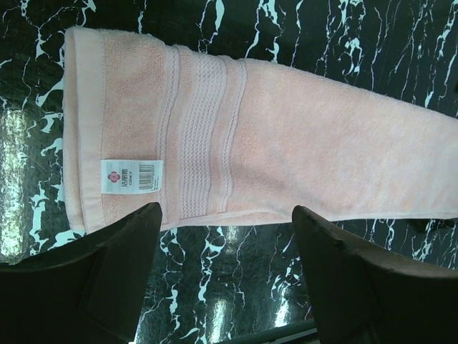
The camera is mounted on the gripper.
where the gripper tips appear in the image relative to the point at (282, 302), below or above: Above
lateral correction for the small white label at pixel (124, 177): Left
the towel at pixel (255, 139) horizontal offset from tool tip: 1.0 inches right
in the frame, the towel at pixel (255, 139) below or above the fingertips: Above
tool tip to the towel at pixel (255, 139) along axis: 5.0 inches
